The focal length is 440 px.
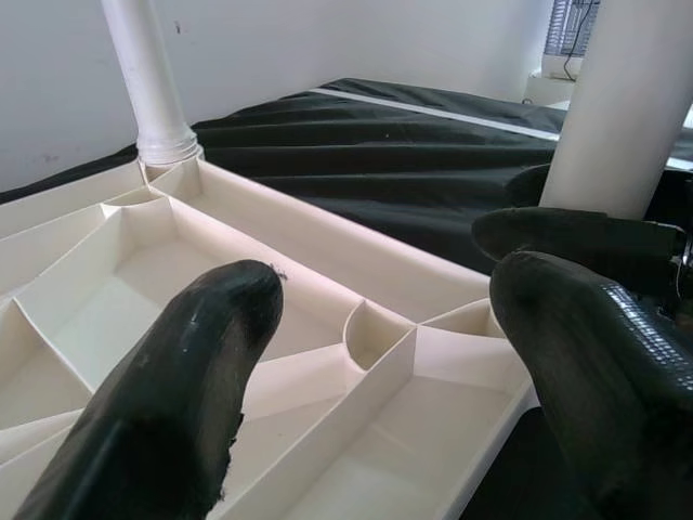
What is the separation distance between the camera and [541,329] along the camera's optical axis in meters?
0.08

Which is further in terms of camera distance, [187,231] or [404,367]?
[187,231]

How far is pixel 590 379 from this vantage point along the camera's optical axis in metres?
0.07

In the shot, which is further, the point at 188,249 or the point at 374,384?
the point at 188,249

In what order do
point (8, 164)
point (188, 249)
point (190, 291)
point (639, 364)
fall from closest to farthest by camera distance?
1. point (639, 364)
2. point (190, 291)
3. point (188, 249)
4. point (8, 164)

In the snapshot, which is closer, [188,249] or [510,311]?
[510,311]

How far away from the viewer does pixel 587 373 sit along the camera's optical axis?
6.6 cm

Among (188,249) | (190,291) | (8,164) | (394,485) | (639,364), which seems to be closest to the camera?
(639,364)

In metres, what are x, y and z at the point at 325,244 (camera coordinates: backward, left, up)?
(-0.322, 0.019, 0.013)

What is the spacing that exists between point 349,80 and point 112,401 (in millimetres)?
895

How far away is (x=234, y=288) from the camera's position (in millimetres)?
78

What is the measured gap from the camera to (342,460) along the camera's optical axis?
194 mm

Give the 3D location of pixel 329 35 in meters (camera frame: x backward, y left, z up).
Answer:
(-0.858, 0.043, 0.444)

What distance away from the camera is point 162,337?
6.6 centimetres

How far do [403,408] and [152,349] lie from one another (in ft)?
0.55

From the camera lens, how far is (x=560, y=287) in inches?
3.01

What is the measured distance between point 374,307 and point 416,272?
4.7cm

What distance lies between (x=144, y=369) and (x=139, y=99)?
1.291 ft

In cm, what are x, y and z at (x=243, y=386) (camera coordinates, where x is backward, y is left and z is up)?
(-8.2, 2.0, -2.3)

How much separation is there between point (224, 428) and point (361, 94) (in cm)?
84.6

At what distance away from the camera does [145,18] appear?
1.225ft

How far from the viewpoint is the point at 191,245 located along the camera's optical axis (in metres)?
0.33

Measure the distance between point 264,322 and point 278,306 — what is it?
0.035 ft
